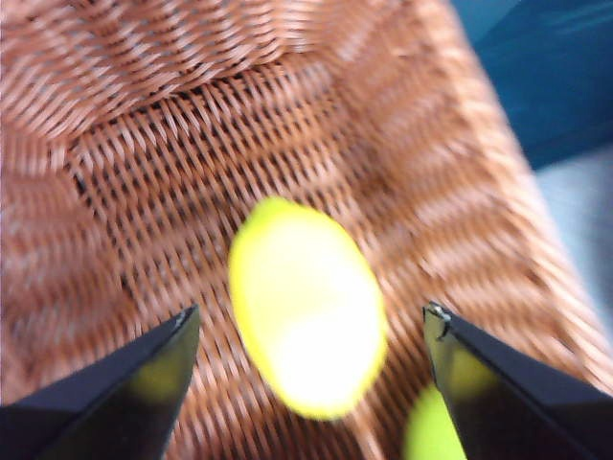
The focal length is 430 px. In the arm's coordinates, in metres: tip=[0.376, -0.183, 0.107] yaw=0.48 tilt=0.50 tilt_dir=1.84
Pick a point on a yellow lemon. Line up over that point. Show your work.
Yellow lemon: at (309, 308)
Where the gripper would land: (306, 325)
Error right in the image ≈ 0.001 m
Error up in the image ≈ 0.006 m
Image right, in the arm's axes = (cos(yaw), sin(yaw)) = (cos(0.48), sin(0.48)) = (0.887, 0.462)
Image up, in the arm's axes = (-sin(yaw), cos(yaw)) = (-0.462, 0.887)
Move = error right × image right + error up × image up = 0.001 × (0.887, 0.462) + 0.006 × (-0.462, 0.887) = (-0.002, 0.006) m
Goal = tip + move = (0.376, -0.183) + (-0.002, 0.006) = (0.374, -0.177) m
Length of the move = √((-0.002)² + 0.006²) = 0.006 m
Lined up before the move (within 0.02 m)? 0.006 < 0.02, so yes
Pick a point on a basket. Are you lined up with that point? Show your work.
Basket: at (191, 144)
Where the gripper would land: (306, 325)
Error right in the image ≈ -0.051 m
Error up in the image ≈ 0.083 m
Image right, in the arm's axes = (cos(yaw), sin(yaw)) = (cos(0.48), sin(0.48)) = (0.887, 0.462)
Image up, in the arm's axes = (-sin(yaw), cos(yaw)) = (-0.462, 0.887)
Move = error right × image right + error up × image up = -0.051 × (0.887, 0.462) + 0.083 × (-0.462, 0.887) = (-0.084, 0.050) m
Goal = tip + move = (0.376, -0.183) + (-0.084, 0.050) = (0.292, -0.133) m
Length of the move = √((-0.084)² + 0.050²) = 0.098 m
Lined up (within 0.02 m)? 0.098 ≥ 0.02, so no
